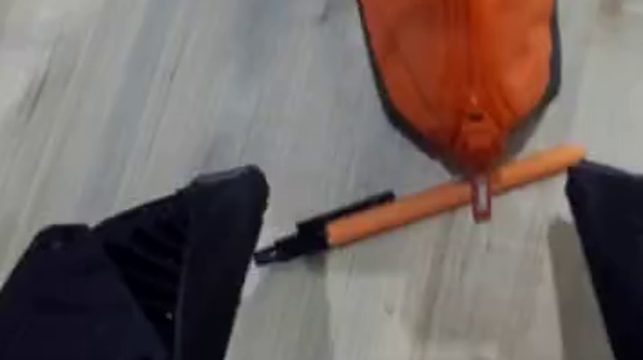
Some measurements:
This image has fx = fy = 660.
Query: What distance separates the spot at pixel (265,312) from the camera? (in millimetres) Answer in a sentence.
Result: The distance from the camera to the spot at pixel (265,312) comes out to 292 millimeters.
Query: How far back from the lens is the orange pen at (422,212)? (in millimetres) Answer in a sentence.
Result: From where the picture was taken, the orange pen at (422,212) is about 277 millimeters away.
Query: Find out if the spot at pixel (316,69) is farther than 100 millimeters from the camera
Result: yep
